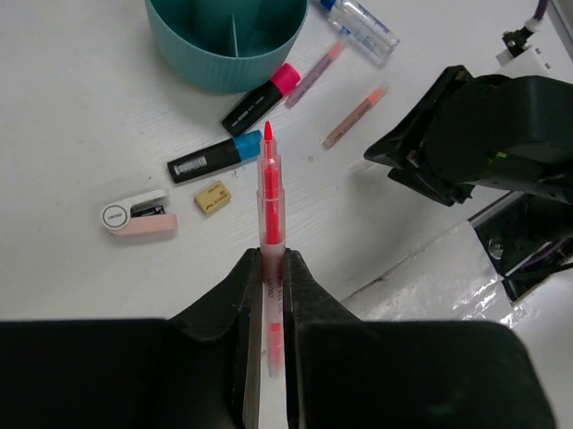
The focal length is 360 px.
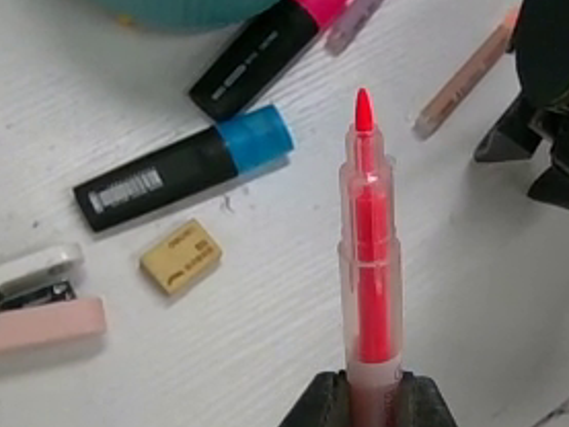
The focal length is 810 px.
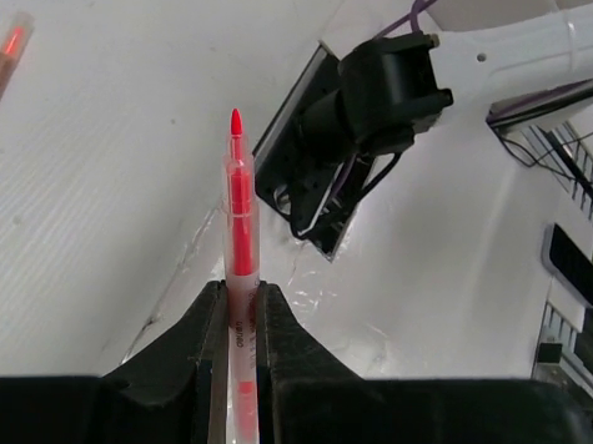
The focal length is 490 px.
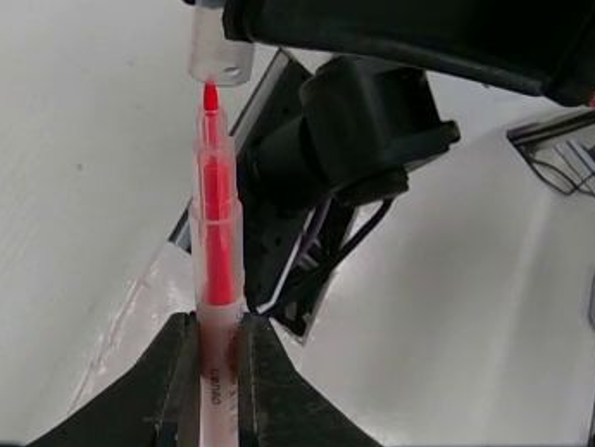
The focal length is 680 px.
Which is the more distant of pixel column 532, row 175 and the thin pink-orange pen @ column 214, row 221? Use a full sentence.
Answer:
Comparing the thin pink-orange pen @ column 214, row 221 and pixel column 532, row 175, the more distant object is pixel column 532, row 175.
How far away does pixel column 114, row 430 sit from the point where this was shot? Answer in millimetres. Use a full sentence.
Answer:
Along the camera's viewing axis, pixel column 114, row 430 is 81mm out.
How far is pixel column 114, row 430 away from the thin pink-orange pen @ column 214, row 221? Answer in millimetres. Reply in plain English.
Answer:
Straight-line distance, pixel column 114, row 430 to the thin pink-orange pen @ column 214, row 221: 49mm.
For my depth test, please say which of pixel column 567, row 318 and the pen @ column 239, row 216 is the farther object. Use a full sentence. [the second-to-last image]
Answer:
From the camera's viewpoint, the farther of pixel column 567, row 318 and the pen @ column 239, row 216 is pixel column 567, row 318.
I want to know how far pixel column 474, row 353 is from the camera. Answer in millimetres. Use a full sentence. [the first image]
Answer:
Pixel column 474, row 353 appears at a camera distance of 32mm.
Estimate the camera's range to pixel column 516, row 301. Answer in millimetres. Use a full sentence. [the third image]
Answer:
The camera is separated from pixel column 516, row 301 by 680mm.
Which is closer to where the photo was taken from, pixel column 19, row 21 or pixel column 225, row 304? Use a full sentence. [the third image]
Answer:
In the comparison between pixel column 19, row 21 and pixel column 225, row 304, the closer to the camera is pixel column 225, row 304.
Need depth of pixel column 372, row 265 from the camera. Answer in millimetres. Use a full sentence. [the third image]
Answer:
Measured from the camera, pixel column 372, row 265 is 521mm away.
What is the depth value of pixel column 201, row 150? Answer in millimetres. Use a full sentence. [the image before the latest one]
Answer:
From where the picture was taken, pixel column 201, row 150 is about 419mm away.
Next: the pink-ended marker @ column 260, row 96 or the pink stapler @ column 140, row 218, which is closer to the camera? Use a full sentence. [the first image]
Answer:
Of the two, the pink-ended marker @ column 260, row 96 and the pink stapler @ column 140, row 218, the one nearest the camera is the pink stapler.
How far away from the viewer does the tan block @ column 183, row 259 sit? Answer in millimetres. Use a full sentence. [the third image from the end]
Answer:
From the look of it, the tan block @ column 183, row 259 is 384mm from the camera.
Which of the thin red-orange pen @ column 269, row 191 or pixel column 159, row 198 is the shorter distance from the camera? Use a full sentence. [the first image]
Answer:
When the thin red-orange pen @ column 269, row 191 and pixel column 159, row 198 are compared by distance to the camera, the closer is the thin red-orange pen @ column 269, row 191.
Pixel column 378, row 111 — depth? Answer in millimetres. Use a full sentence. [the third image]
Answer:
The z-distance from the camera to pixel column 378, row 111 is 385mm.
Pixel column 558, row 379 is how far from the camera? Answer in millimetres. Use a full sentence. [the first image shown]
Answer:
From the look of it, pixel column 558, row 379 is 463mm from the camera.
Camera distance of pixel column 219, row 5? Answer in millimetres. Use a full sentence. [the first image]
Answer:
From where the picture was taken, pixel column 219, row 5 is about 305mm away.
